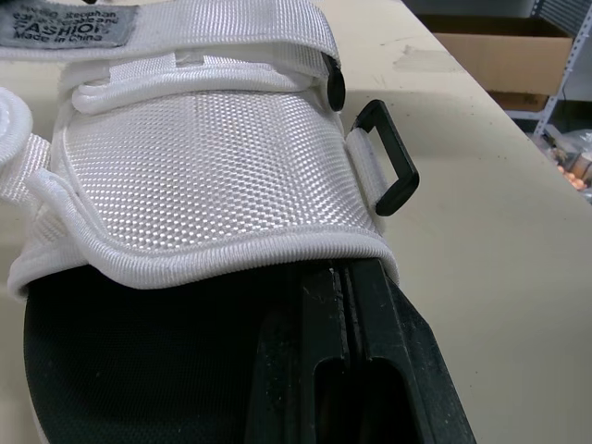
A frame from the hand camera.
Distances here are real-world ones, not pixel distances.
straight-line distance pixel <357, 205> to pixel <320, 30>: 6 centimeters
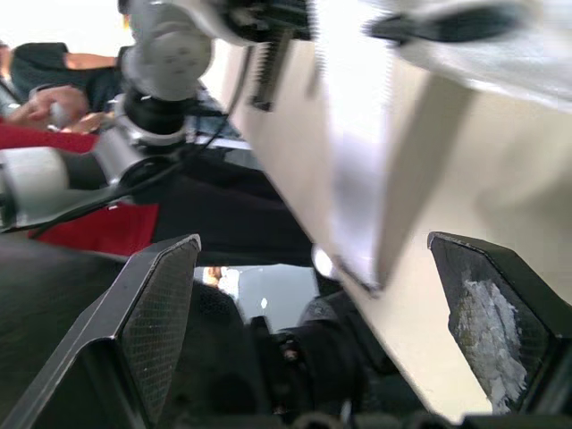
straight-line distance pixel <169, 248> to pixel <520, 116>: 10 centimeters
